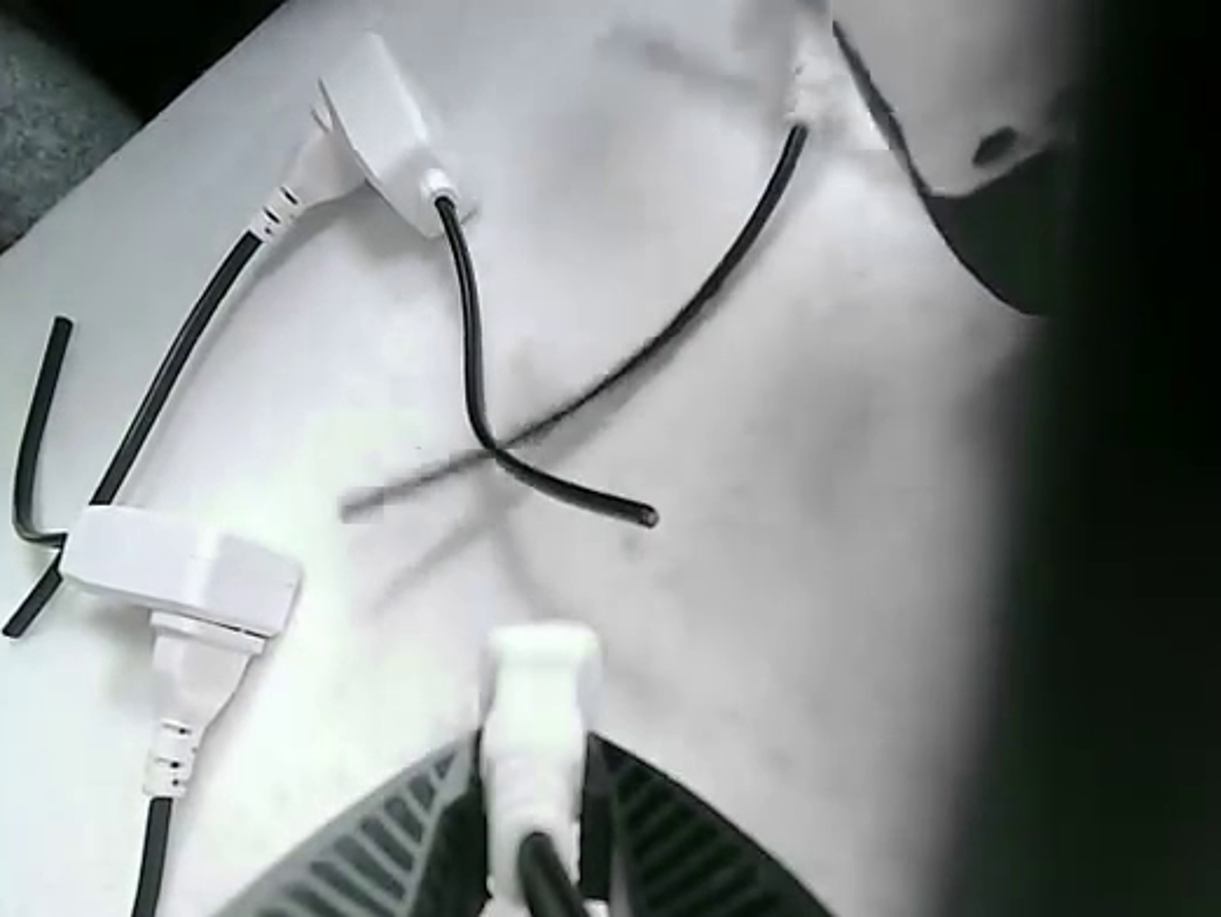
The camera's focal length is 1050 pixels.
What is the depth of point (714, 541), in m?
0.20
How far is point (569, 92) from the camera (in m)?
0.24
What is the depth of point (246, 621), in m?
0.23
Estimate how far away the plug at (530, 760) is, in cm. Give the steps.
True span ≈ 1.2 cm
Endpoints: (479, 755), (584, 766)
Span in pixels = √((584 − 479)² + (766 − 755)²) = 106 px
Depth = focal length × true span / span in pixels = 1050 × 1.2 / 106 = 11.9 cm
